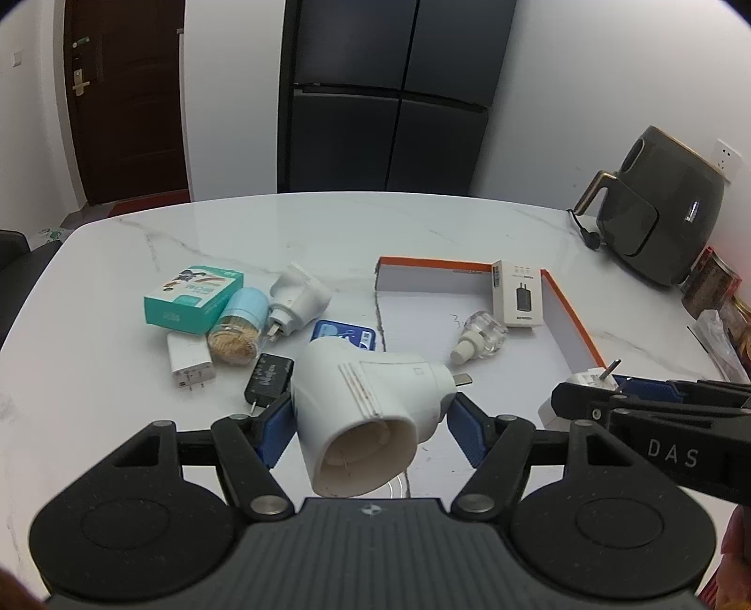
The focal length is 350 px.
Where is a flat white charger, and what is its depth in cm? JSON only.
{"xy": [189, 359], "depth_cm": 29.2}
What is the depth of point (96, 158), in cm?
156.1
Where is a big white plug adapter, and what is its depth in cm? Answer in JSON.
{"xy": [370, 413], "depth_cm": 10.5}
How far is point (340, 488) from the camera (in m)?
0.13
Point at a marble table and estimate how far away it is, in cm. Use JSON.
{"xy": [94, 399], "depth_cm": 26.6}
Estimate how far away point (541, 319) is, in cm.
39.6
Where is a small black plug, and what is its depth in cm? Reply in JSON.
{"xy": [268, 380], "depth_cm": 29.6}
